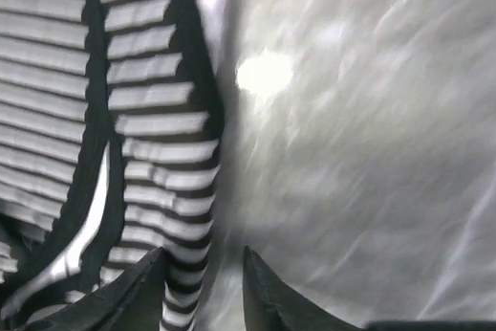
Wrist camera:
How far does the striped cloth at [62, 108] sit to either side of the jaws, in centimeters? Should be 5.7 centimeters left.
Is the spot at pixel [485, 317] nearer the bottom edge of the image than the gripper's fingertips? Yes.
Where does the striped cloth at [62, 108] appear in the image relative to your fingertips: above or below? In the image, the striped cloth at [62, 108] is above the fingertips.
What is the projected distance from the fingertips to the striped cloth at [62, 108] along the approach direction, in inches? 1.8 inches from the fingertips.
